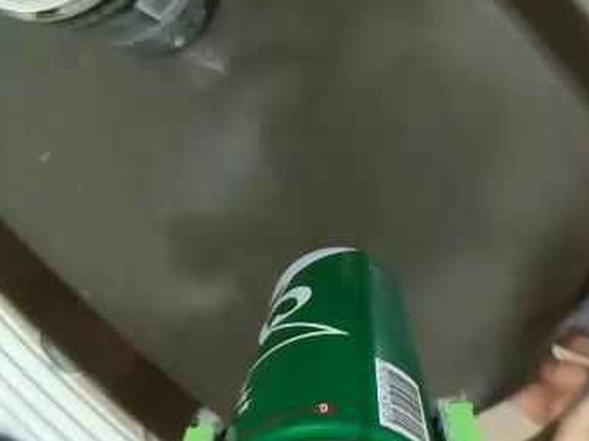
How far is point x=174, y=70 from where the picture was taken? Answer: 29.7cm.
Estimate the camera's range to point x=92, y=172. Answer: 30.8cm.
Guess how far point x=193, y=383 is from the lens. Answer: 33.4cm.
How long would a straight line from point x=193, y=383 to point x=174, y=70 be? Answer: 16.5cm.
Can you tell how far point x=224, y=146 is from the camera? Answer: 30.5cm.
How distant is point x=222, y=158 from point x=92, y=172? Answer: 6.7cm.
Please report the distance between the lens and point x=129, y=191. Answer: 31.0cm.
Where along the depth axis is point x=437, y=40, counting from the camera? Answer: 29.2cm.
